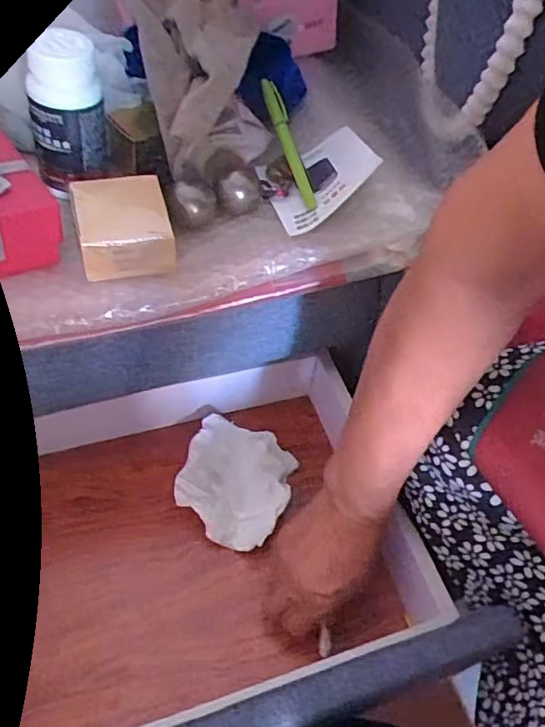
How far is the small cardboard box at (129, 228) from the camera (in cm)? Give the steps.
Opposite edges: (117, 177), (130, 278)
Actual size across the line of sight ≈ 6.9 cm
Size in pixels = √((130 - 117)² + (278 - 177)²) = 102 px
Focal length ≈ 570 px
Depth = focal length · actual size / size in pixels = 570 · 6.9 / 102 = 38.6 cm
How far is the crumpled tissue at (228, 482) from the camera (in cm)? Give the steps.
Opposite edges: (266, 430), (218, 545)
Actual size across the line of sight ≈ 11.3 cm
Size in pixels = √((266 - 218)² + (545 - 430)²) = 125 px
Depth = focal length · actual size / size in pixels = 570 · 11.3 / 125 = 51.5 cm
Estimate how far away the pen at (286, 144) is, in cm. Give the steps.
Opposite edges: (265, 79), (310, 211)
Actual size across the line of sight ≈ 11.2 cm
Size in pixels = √((310 - 265)² + (211 - 79)²) = 139 px
Depth = focal length · actual size / size in pixels = 570 · 11.2 / 139 = 45.9 cm
